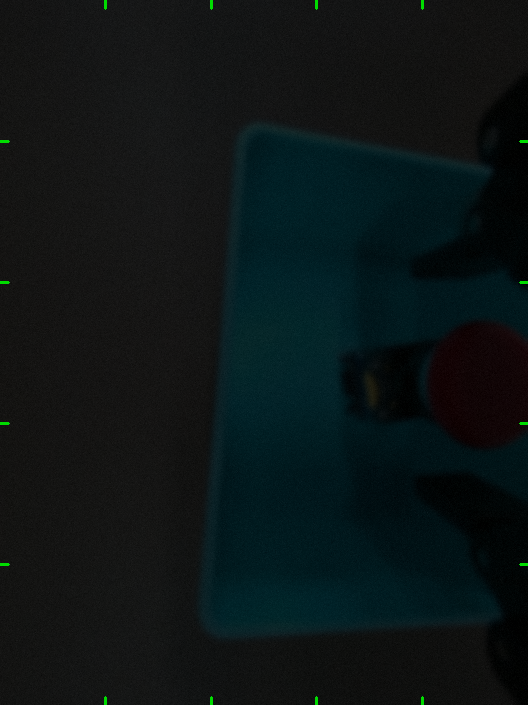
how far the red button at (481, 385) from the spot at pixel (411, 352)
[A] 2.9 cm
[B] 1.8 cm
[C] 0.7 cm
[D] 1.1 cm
[A]

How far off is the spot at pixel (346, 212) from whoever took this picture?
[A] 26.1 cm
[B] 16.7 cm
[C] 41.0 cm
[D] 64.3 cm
[B]

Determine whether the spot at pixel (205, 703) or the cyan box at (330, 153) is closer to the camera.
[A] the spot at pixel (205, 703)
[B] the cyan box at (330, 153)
[B]

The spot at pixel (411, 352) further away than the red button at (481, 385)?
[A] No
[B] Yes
[B]

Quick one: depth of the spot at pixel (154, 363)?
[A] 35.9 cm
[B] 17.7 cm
[B]

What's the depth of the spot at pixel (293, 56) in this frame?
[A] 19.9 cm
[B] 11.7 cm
[A]

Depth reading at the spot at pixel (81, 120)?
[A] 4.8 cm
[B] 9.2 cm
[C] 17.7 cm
[C]

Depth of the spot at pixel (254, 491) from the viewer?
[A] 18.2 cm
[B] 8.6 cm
[A]

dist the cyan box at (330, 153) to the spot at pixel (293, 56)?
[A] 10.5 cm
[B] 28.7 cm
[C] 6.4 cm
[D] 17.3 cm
[A]

